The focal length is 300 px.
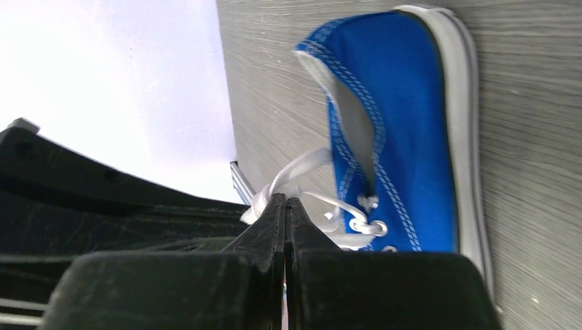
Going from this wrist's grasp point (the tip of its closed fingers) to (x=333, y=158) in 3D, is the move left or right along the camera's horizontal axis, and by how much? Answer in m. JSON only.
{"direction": "right", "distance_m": 0.027}

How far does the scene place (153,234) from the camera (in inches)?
5.09

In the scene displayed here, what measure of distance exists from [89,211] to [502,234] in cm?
19.8

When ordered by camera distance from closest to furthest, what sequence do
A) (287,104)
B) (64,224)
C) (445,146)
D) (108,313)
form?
1. (108,313)
2. (64,224)
3. (445,146)
4. (287,104)

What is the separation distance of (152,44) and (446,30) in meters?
0.617

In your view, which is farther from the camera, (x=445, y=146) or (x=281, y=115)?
(x=281, y=115)

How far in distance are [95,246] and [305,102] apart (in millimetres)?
244

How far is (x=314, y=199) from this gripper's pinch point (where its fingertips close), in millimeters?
209

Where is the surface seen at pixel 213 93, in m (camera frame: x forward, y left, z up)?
(0.694, 0.185, 0.171)

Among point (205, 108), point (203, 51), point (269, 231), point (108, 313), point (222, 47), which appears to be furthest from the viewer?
point (205, 108)

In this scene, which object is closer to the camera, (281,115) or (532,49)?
(532,49)

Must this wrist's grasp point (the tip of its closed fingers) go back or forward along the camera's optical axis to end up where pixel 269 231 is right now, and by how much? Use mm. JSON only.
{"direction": "back", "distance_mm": 56}

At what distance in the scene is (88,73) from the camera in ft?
1.897

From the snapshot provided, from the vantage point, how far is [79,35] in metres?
0.547

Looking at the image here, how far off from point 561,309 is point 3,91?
2.588 feet

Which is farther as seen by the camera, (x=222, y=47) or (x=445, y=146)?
(x=222, y=47)

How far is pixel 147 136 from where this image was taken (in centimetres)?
67.7

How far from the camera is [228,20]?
20.03 inches

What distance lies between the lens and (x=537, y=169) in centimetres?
13.0

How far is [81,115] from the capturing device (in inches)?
23.75

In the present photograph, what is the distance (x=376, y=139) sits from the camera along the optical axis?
0.169m

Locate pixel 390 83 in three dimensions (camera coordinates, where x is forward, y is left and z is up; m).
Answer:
(0.141, -0.047, 0.039)

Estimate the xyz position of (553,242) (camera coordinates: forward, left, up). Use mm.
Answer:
(131, -117, -34)

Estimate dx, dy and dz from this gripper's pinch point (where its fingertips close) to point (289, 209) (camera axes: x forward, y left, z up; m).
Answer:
(-0.031, -0.002, 0.000)

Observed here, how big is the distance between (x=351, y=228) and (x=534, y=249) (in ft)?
0.296

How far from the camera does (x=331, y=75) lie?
0.488 ft

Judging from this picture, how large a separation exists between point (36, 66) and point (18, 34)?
0.054 meters
